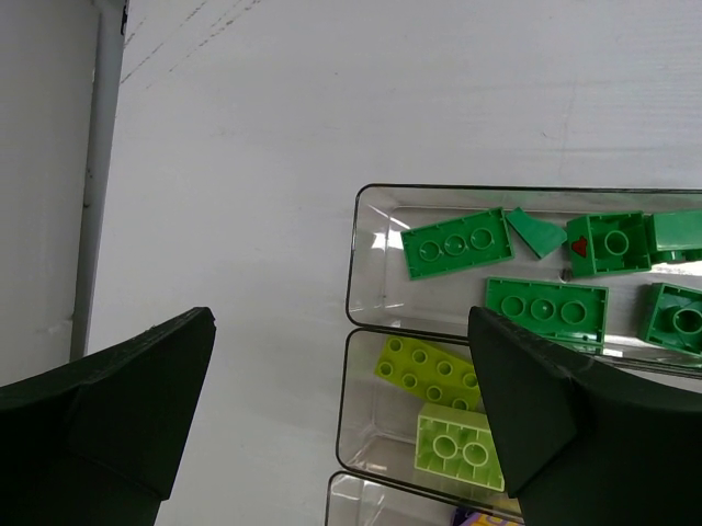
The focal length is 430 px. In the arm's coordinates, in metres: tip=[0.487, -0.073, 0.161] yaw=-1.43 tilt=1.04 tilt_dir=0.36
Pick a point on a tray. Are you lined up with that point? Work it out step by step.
Tray: at (430, 306)
Where the gripper would land if lowered vertically: (419, 315)
Gap right in the picture ~ 0.007 m
Gap up in the picture ~ 0.005 m
Picture right, in the arm's axes = (cos(yaw), sin(yaw)) = (cos(-1.43), sin(-1.43)) = (0.140, -0.990)
Picture up, in the arm's axes = (-sin(yaw), cos(yaw)) = (0.990, 0.140)
Move = gap right * picture right + gap up * picture up = 0.007 * (0.140, -0.990) + 0.005 * (0.990, 0.140) = (0.006, -0.006) m
New position = tip + move = (0.487, -0.073) + (0.006, -0.006) = (0.493, -0.079) m
Distance to move = sqrt(0.006**2 + (-0.006)**2) = 0.008 m
Lined up (within 0.02 m)? 0.008 < 0.02, so yes
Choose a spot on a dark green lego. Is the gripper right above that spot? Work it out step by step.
Dark green lego: at (474, 240)
Where the gripper would land if lowered vertically: (419, 315)
Gap right in the picture ~ 0.037 m
Gap up in the picture ~ 0.044 m
Picture right, in the arm's axes = (cos(yaw), sin(yaw)) = (cos(-1.43), sin(-1.43)) = (0.140, -0.990)
Picture up, in the arm's axes = (-sin(yaw), cos(yaw)) = (0.990, 0.140)
Move = gap right * picture right + gap up * picture up = 0.037 * (0.140, -0.990) + 0.044 * (0.990, 0.140) = (0.049, -0.030) m
New position = tip + move = (0.487, -0.073) + (0.049, -0.030) = (0.536, -0.103) m
Distance to move = sqrt(0.049**2 + (-0.030)**2) = 0.057 m
Lined up (within 0.02 m)? 0.057 >= 0.02, so no
